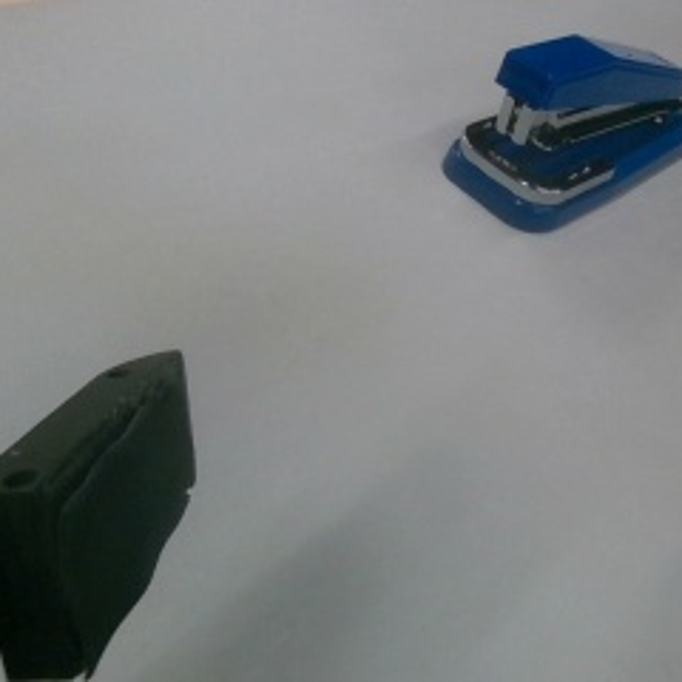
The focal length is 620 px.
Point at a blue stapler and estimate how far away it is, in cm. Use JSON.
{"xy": [589, 129], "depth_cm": 25.1}
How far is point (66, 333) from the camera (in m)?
0.180
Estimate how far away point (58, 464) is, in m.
0.065
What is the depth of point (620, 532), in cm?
16.2
